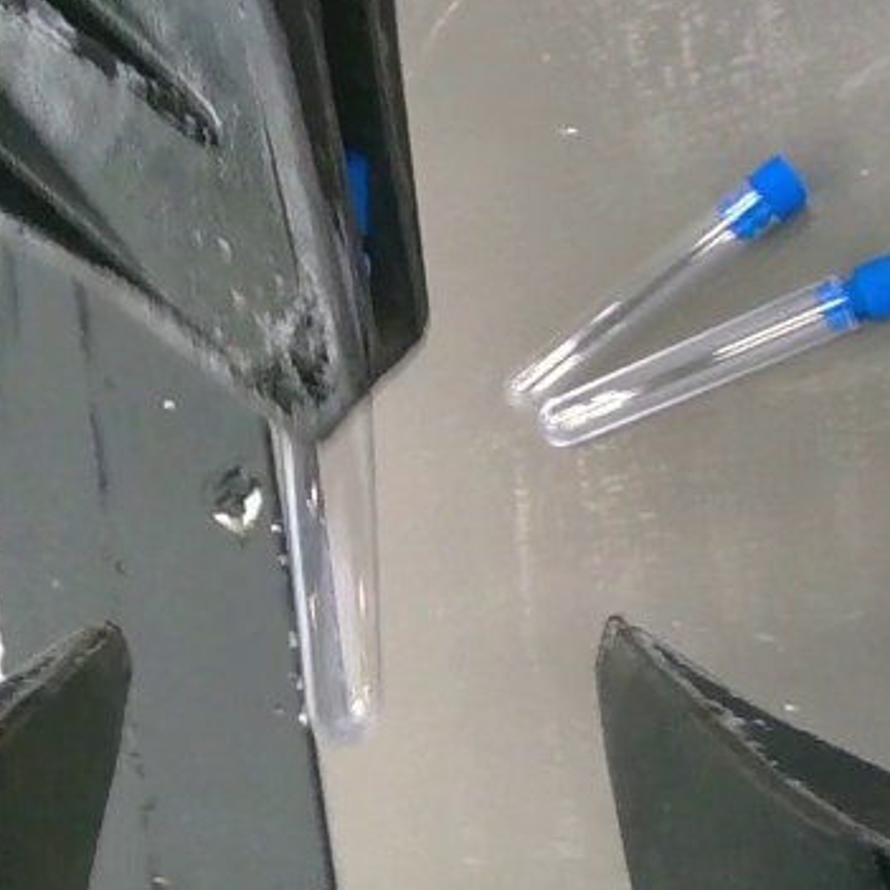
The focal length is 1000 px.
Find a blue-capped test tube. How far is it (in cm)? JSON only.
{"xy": [769, 199], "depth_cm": 22.4}
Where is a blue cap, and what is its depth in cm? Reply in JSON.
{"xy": [881, 292], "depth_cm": 21.5}
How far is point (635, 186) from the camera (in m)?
0.248
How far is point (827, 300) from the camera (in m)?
0.221
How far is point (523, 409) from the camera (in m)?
0.261
